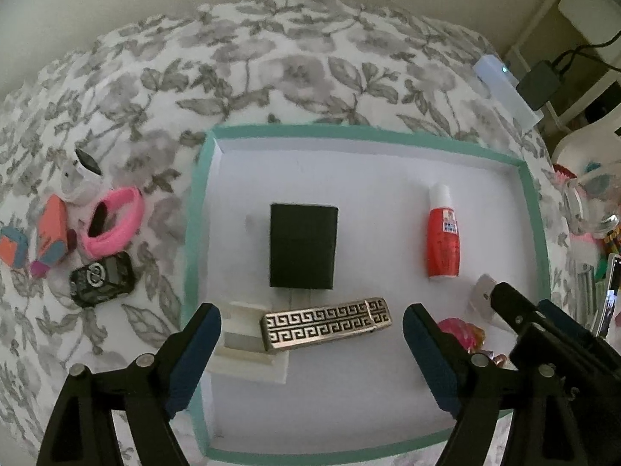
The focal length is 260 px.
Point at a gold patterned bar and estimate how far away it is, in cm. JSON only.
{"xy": [314, 325], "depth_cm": 13.8}
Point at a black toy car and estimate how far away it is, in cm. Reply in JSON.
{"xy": [101, 281], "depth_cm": 14.1}
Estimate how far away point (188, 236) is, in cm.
15.0
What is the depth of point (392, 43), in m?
0.248
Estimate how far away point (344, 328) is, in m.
0.143
